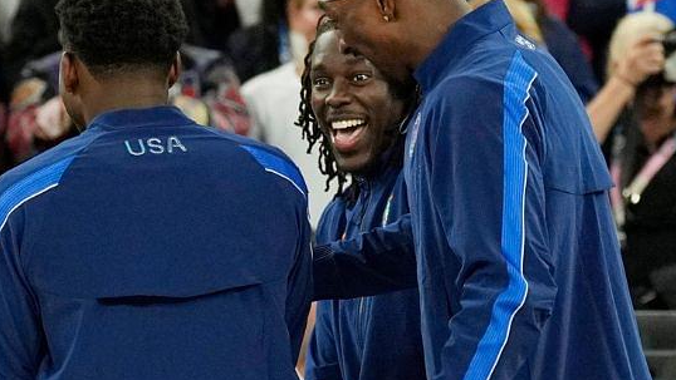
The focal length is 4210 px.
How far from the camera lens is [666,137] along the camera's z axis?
16621 millimetres

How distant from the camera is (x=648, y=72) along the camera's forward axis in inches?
651

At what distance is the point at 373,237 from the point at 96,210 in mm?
1208

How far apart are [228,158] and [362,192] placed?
66.8 inches

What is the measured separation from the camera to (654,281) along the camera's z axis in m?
16.1

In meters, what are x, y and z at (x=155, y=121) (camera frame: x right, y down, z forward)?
(-0.35, -0.13, 7.94)

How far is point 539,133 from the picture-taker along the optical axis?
8033 mm

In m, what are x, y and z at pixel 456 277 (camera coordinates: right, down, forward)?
(0.23, 0.17, 8.01)

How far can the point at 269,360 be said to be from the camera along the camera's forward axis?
25.8 ft

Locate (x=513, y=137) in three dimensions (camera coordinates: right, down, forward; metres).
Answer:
(0.33, -0.10, 7.86)

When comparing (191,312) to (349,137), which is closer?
(191,312)

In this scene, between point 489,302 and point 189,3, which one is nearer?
point 489,302

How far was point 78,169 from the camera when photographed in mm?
7769

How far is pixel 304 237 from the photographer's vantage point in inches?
317

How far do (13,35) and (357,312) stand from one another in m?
8.78

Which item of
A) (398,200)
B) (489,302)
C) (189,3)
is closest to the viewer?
(489,302)

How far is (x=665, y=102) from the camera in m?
16.7

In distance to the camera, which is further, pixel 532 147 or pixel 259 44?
pixel 259 44

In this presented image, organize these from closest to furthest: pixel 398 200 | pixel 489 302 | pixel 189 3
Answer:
1. pixel 489 302
2. pixel 398 200
3. pixel 189 3

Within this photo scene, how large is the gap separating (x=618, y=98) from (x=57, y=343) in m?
8.96

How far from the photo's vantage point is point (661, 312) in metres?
13.6

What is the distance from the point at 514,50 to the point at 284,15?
10.0 m

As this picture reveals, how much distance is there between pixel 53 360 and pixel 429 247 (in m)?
0.79
